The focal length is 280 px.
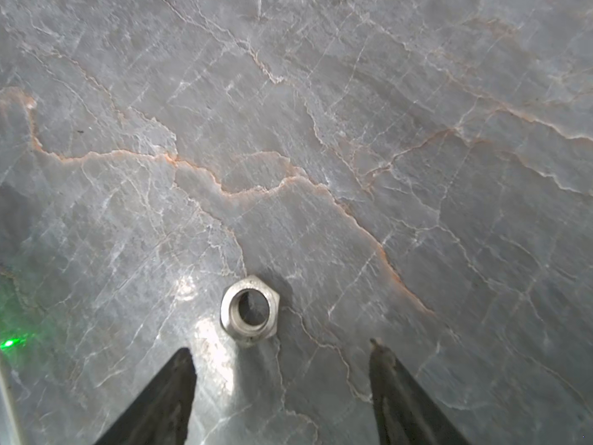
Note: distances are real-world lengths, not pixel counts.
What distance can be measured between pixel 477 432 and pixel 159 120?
19.0cm

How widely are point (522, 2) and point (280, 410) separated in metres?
0.211

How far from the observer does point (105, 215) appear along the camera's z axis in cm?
14.0

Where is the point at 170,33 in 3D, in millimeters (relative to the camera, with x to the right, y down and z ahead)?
(-72, -101, 153)

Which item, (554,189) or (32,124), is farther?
(32,124)

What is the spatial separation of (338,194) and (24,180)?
0.168m

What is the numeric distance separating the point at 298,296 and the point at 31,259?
0.449 feet

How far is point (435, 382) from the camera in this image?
0.394 ft

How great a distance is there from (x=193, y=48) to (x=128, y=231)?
0.099 m

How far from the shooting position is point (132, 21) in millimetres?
156

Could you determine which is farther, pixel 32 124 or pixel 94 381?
pixel 32 124

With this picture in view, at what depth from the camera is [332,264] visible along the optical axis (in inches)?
5.07

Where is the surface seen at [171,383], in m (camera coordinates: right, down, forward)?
(-0.033, 0.039, 0.076)

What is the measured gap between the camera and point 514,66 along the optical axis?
136 millimetres

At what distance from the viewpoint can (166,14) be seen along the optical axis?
0.155 metres

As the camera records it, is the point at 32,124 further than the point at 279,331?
Yes

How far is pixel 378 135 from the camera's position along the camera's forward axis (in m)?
0.135

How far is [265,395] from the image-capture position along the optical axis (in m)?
0.123

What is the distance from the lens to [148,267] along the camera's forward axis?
0.134 meters

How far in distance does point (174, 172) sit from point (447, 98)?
136mm

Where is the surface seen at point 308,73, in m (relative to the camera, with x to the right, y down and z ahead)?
(0.006, -0.072, 0.143)
